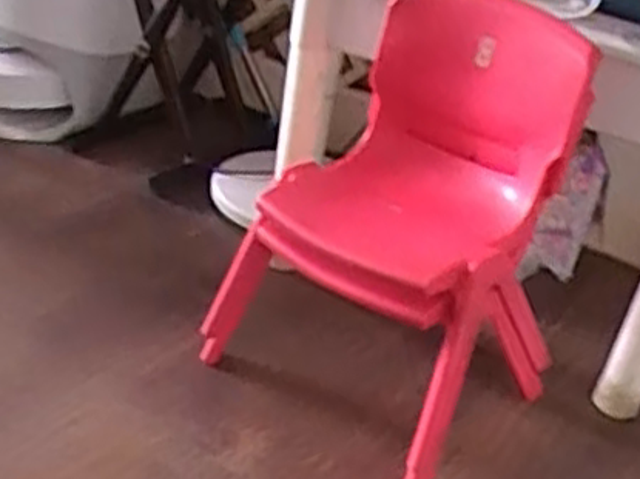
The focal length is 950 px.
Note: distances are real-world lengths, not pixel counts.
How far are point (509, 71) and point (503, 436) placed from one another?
41.9cm

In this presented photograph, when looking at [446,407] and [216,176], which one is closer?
[446,407]

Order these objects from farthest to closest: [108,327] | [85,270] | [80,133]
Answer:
[80,133]
[85,270]
[108,327]

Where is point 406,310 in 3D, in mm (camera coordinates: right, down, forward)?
(85, 71, 947)

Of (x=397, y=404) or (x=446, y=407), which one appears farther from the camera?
(x=397, y=404)

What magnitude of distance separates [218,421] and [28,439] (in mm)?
215

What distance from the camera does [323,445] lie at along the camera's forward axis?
3.458 feet

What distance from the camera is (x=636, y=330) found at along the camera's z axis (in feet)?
3.677

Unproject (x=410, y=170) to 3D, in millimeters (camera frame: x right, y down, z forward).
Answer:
(103, -79, 1098)

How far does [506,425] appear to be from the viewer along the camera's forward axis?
3.744 ft

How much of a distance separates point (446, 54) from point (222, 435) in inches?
18.97

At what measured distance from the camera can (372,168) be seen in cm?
108.8

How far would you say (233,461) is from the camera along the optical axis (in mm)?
1010

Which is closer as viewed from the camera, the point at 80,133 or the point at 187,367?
the point at 187,367

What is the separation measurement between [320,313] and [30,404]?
41.7cm

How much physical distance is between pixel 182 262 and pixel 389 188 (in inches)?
18.98

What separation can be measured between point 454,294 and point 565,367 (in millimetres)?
394

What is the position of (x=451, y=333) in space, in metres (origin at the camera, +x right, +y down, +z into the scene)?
(0.129, 0.093, 0.945)

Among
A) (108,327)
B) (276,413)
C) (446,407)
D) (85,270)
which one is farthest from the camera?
(85,270)

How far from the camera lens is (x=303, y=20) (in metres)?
1.214

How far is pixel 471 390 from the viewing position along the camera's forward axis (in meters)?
1.187

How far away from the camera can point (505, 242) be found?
0.967 meters

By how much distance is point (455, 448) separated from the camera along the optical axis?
107.8cm
